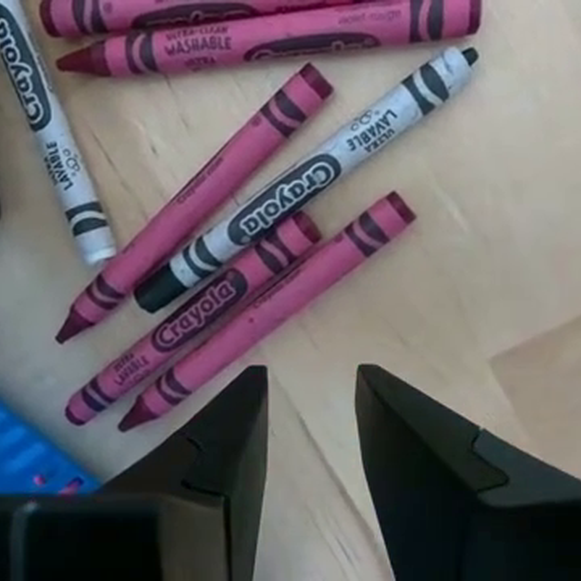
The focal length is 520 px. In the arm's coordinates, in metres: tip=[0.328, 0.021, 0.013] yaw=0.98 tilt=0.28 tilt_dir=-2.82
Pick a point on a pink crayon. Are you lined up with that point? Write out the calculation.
Pink crayon: at (380, 225)
Going straight down, the gripper lands at: (330, 358)
Offset right in the image ≈ 0.009 m
Offset up in the image ≈ 0.033 m
Image right, in the arm's axes = (cos(yaw), sin(yaw)) = (cos(0.98), sin(0.98)) = (0.557, 0.830)
Image up, in the arm's axes = (-sin(yaw), cos(yaw)) = (-0.830, 0.557)
Move = offset right × image right + offset up × image up = 0.009 × (0.557, 0.830) + 0.033 × (-0.830, 0.557) = (-0.022, 0.026) m
New position = tip + move = (0.328, 0.021) + (-0.022, 0.026) = (0.306, 0.047) m
Length of the move = √((-0.022)² + 0.026²) = 0.034 m
Lined up (within 0.02 m)? 0.034 ≥ 0.02, so no
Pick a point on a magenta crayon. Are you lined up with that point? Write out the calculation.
Magenta crayon: at (276, 252)
Going straight down, the gripper lands at: (330, 358)
Offset right in the image ≈ -0.013 m
Offset up in the image ≈ 0.026 m
Image right, in the arm's axes = (cos(yaw), sin(yaw)) = (cos(0.98), sin(0.98)) = (0.557, 0.830)
Image up, in the arm's axes = (-sin(yaw), cos(yaw)) = (-0.830, 0.557)
Move = offset right × image right + offset up × image up = -0.013 × (0.557, 0.830) + 0.026 × (-0.830, 0.557) = (-0.029, 0.004) m
New position = tip + move = (0.328, 0.021) + (-0.029, 0.004) = (0.299, 0.025) m
Length of the move = √((-0.029)² + 0.004²) = 0.029 m
Lined up (within 0.02 m)? 0.029 ≥ 0.02, so no
